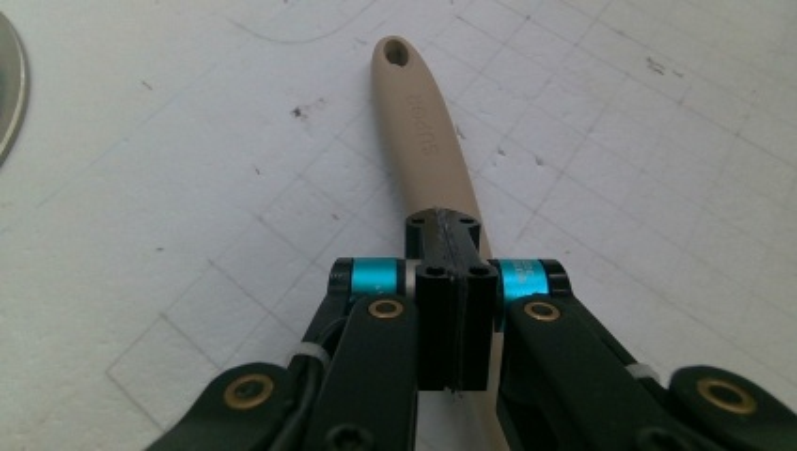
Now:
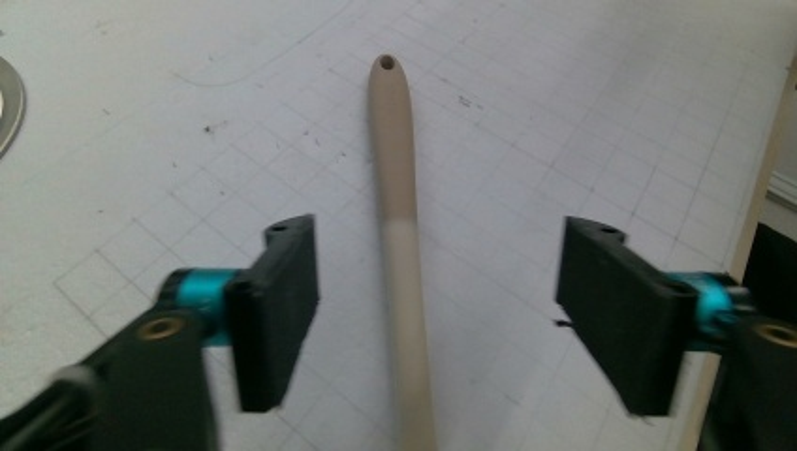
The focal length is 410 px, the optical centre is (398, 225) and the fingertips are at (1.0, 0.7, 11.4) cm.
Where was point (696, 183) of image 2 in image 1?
out of view
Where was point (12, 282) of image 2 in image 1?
[44, 372]
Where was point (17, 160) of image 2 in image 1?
[28, 166]
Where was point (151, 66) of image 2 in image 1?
[202, 13]
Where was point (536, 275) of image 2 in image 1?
out of view
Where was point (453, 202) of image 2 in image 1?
[671, 227]
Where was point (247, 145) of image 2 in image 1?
[359, 137]
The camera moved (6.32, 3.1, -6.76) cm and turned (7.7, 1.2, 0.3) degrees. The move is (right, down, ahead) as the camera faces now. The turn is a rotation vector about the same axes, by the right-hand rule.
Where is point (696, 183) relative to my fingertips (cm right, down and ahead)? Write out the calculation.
Same point in image 1: out of view, so can't triangulate
Estimated depth ≈ 22.7 cm
Right of the camera ≈ 16.7 cm
Down from the camera ≈ -2.4 cm
Offset = (right, down, depth) - fingertips = (16.7, -2.4, 22.7) - (1.0, 0.7, 11.4) = (15.7, -3.1, 11.3) cm
Would the fingertips close on that exact spot? no
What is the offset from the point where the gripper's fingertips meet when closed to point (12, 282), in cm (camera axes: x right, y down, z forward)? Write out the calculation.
Same point in image 1: (44, 372)
Lens distortion: small
Corrected for the turn = (44, 372) rotated by (-7.7, -1.2, -0.3) degrees = (7, 443)
Parallax in y = 443 - 282 = 161 px
Pixels from centre = 443 - 225 = 218 px
Depth = (focal length * move down - pixels from centre * move ahead) / parallax = (410 * 3.1 - 218 * (-6.76)) / 161 = (1271 - (-1473.68)) / 161 = 2744.68 / 161 = 17.0 cm
Right of the camera ≈ -16.2 cm
Down from the camera ≈ 2.4 cm
Offset = (right, down, depth) - fingertips = (-16.2, 2.4, 17.0) - (1.0, 0.7, 11.4) = (-17.2, 1.7, 5.6) cm
Would the fingertips close on that exact spot? no
